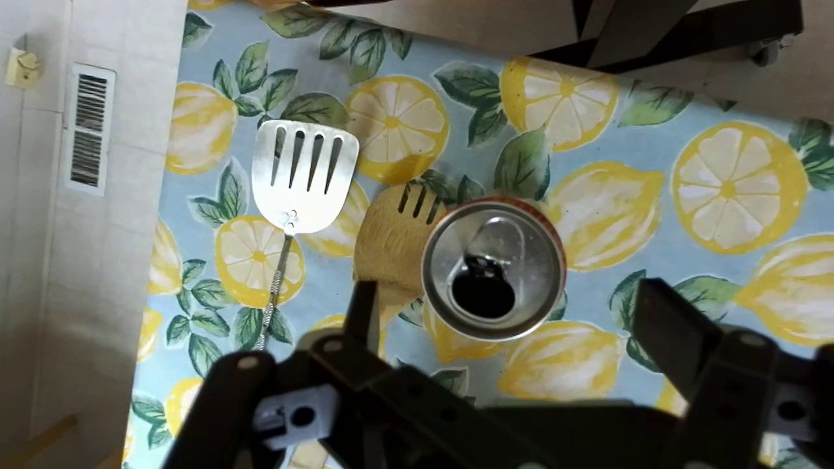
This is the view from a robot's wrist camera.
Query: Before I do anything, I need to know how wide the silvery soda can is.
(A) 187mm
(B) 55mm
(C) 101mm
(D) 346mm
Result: B
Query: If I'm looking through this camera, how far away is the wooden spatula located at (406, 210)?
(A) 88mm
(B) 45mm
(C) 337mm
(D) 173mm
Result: C
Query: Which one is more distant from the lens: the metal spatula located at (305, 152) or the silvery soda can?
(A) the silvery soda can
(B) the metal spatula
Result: B
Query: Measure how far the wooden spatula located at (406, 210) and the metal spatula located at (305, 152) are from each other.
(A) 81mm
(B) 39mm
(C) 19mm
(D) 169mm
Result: A
